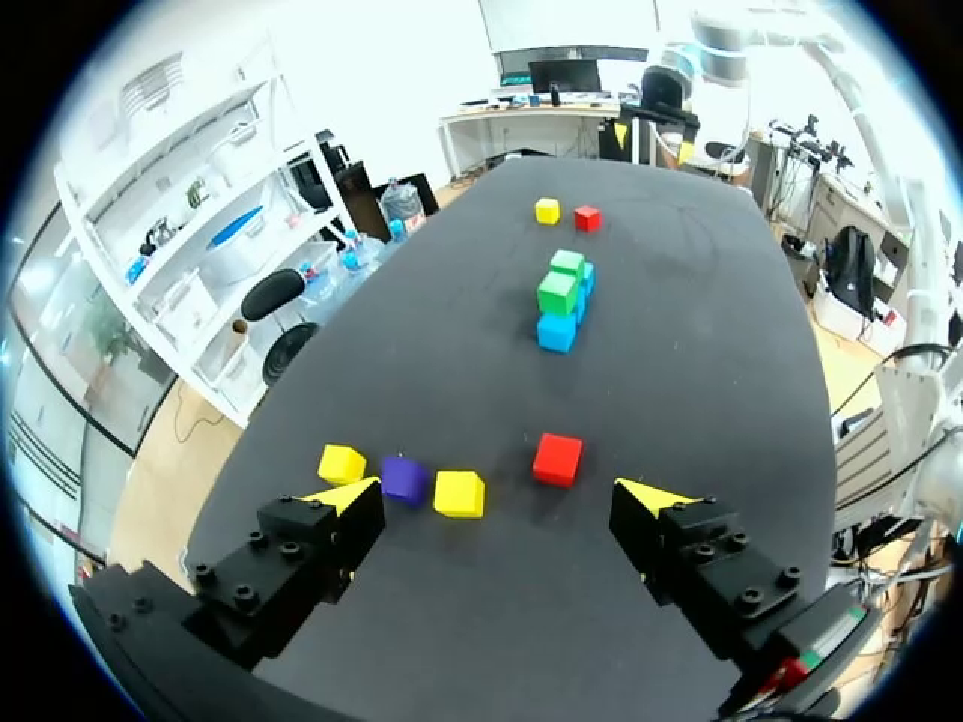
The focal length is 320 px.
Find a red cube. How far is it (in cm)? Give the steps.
Location: (557, 458)
Edge pixels: (551, 483), (562, 436)
Span in the image = sqrt((562 - 551)^2 + (483 - 436)^2) = 48 px
True span ≈ 3.6 cm
Distance from the camera = focal length * true span / span in the image = 320 * 3.6 / 48 = 24.0 cm
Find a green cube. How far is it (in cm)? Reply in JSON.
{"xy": [560, 286], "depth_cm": 29.2}
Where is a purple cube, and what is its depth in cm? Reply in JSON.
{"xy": [407, 480], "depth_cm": 23.0}
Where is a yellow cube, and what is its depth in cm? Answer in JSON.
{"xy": [459, 489], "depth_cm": 22.0}
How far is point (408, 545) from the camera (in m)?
0.223
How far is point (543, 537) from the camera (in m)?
0.214
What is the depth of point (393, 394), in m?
0.322
